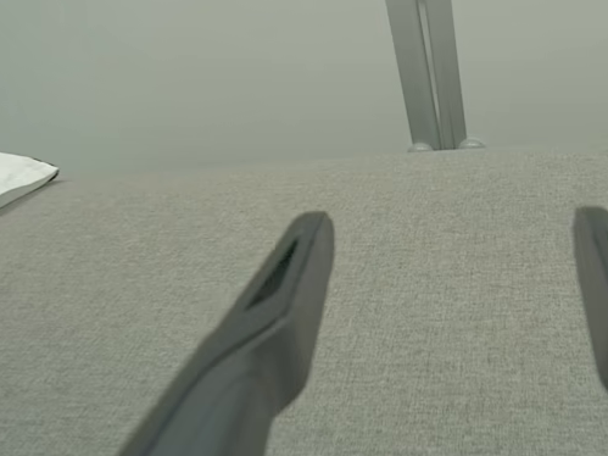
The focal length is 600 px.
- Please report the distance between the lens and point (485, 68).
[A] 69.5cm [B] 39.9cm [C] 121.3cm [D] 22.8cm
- [A]
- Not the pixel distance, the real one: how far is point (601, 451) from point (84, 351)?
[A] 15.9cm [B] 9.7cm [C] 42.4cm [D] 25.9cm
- [D]
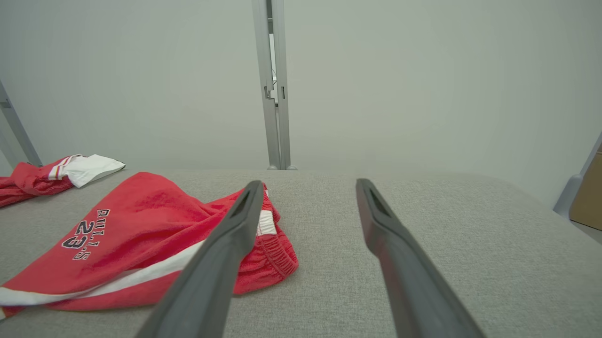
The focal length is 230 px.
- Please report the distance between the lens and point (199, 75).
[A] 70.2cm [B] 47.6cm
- [A]
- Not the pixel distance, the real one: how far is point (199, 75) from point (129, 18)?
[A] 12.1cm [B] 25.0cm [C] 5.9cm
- [B]
